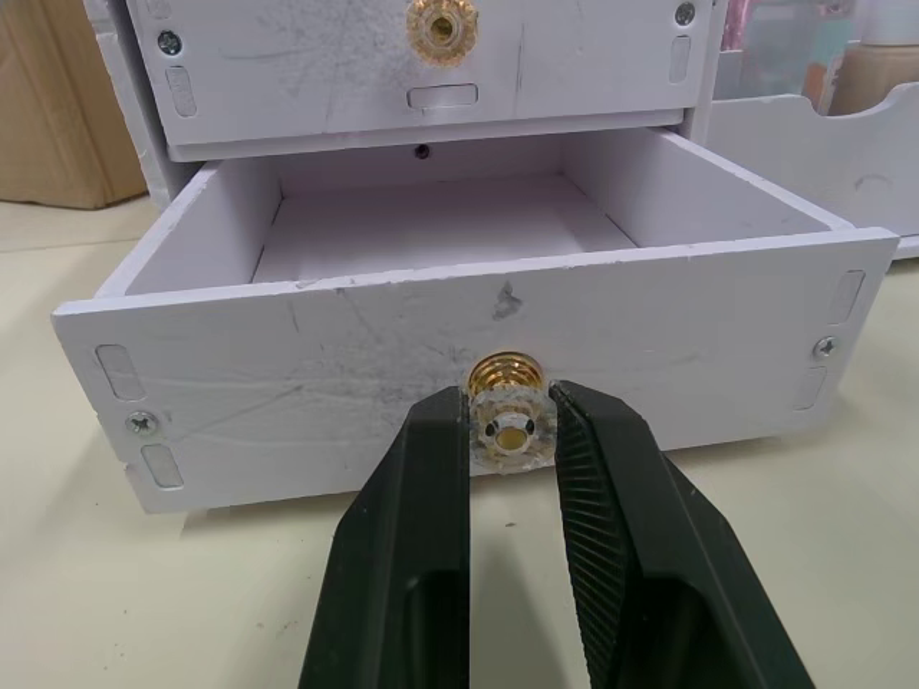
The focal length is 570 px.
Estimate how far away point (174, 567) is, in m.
0.119
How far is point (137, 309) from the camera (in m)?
0.090
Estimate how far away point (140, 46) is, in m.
0.139
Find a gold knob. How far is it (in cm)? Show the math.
Position in the image: (509, 406)
Endpoints: (509, 352), (514, 472)
Span in pixels = sqrt((514 - 509)^2 + (472 - 352)^2) = 120 px
Real span: about 2.1 cm
Distance from the camera = focal length * real span / span in pixels = 570 * 2.1 / 120 = 10.0 cm
